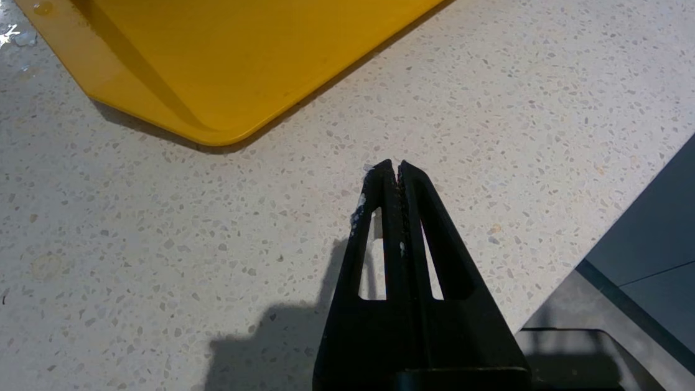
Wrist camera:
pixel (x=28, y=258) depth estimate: 210 mm
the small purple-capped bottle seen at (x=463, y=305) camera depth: small purple-capped bottle not found
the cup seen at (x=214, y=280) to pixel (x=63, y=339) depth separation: cup not found
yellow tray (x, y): (x=221, y=58)
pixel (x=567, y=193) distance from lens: 220 mm
